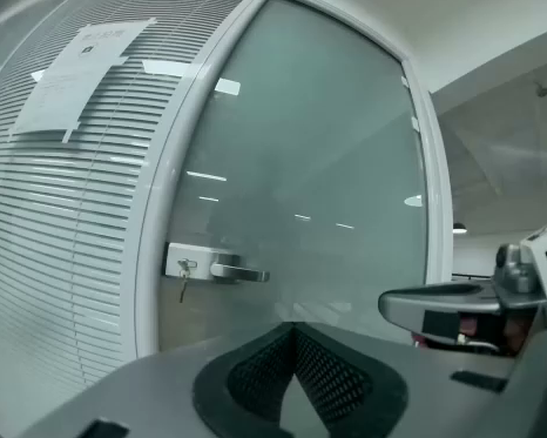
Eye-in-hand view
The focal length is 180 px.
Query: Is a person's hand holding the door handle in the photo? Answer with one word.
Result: No
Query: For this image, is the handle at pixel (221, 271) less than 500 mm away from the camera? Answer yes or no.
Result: Yes.
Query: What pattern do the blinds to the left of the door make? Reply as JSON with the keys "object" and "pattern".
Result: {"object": "blinds", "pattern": "horizontal stripes"}
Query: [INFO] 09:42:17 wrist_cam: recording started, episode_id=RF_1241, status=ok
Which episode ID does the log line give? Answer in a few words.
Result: RF_1241
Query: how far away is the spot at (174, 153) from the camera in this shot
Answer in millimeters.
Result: Approximately 332 mm.
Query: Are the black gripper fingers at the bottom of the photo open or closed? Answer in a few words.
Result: Closed, with tips touching
